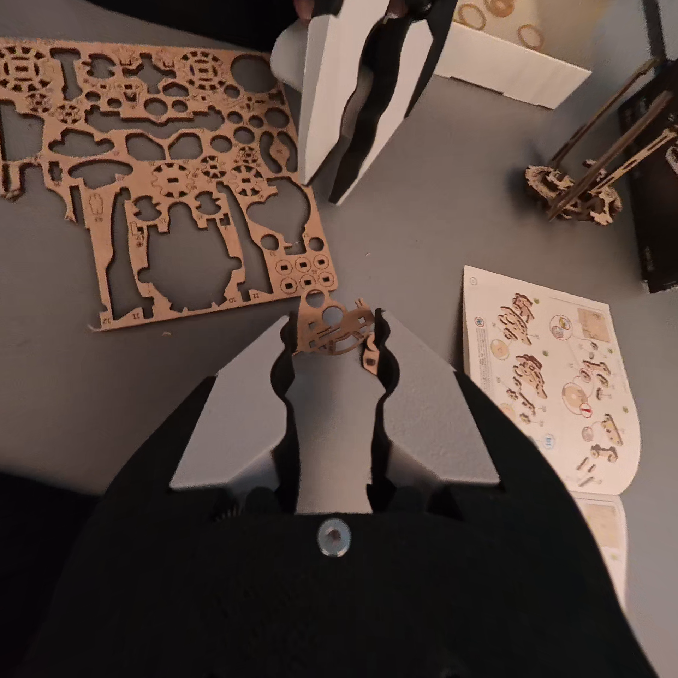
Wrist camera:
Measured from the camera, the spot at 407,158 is 0.221 meters away.
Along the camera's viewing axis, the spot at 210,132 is 0.183 meters out.
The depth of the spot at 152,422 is 0.152 meters.
